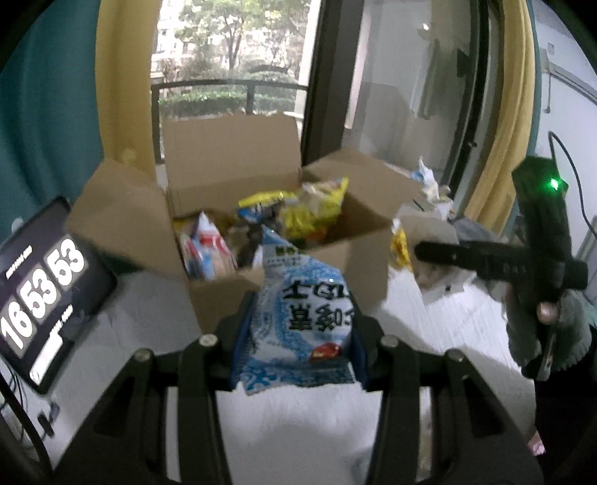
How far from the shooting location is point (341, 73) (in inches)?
15.06

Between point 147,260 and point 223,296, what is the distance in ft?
0.234

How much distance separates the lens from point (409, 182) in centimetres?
35.1

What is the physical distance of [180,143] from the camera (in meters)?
0.321

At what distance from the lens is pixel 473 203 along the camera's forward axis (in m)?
0.774

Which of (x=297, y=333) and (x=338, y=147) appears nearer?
(x=297, y=333)

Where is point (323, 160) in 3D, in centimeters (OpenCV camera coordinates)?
(5.8, -17.1, 45.9)

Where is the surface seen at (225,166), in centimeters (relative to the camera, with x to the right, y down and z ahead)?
(-12.4, -13.3, 37.4)

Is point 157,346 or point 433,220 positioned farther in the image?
point 157,346

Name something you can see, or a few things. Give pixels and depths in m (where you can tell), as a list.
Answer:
- tablet clock (41,295)
- blue-and-white snack bag (299,328): 0.093 m
- open cardboard box (231,157): 0.375 m

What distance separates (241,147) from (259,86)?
0.545 ft

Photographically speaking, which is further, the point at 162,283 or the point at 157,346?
the point at 162,283

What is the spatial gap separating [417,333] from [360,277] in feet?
0.501

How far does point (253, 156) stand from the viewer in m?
0.393

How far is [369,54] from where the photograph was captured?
466 mm

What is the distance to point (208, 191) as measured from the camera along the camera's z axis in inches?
14.61

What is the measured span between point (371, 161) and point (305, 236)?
0.228m

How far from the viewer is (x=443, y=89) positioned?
2.055 feet
